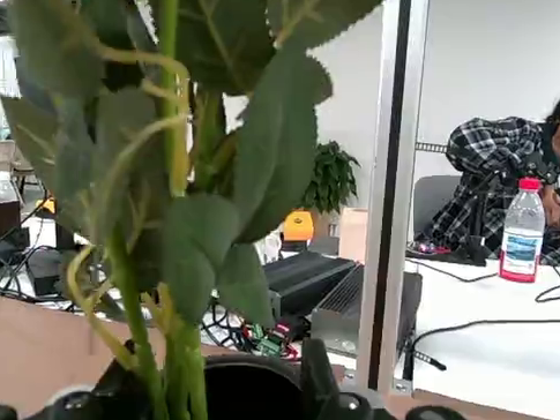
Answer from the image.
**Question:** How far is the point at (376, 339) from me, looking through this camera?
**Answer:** 49.6cm

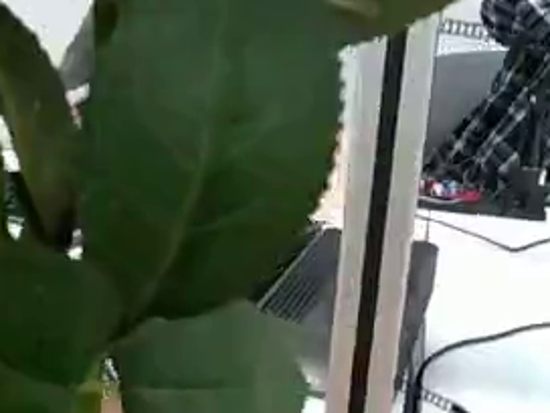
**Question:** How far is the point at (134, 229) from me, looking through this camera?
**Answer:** 9.0cm

